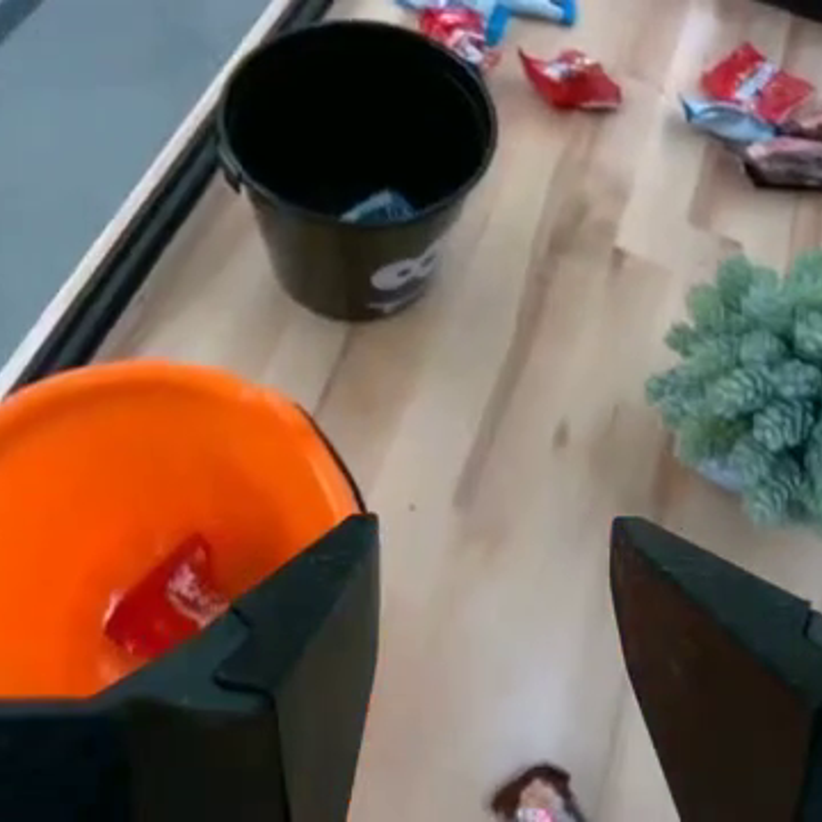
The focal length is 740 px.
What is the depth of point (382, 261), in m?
0.396
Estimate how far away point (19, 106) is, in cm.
158.5
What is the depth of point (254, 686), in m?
0.059
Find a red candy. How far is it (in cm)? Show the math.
Pixel: (569, 78)
Edges: (528, 79), (610, 79)
Size in pixels = 610 - 528 = 82 px
True size ~ 6.5 cm
Distance = focal length * true size / size in pixels = 740 * 6.5 / 82 = 58.7 cm
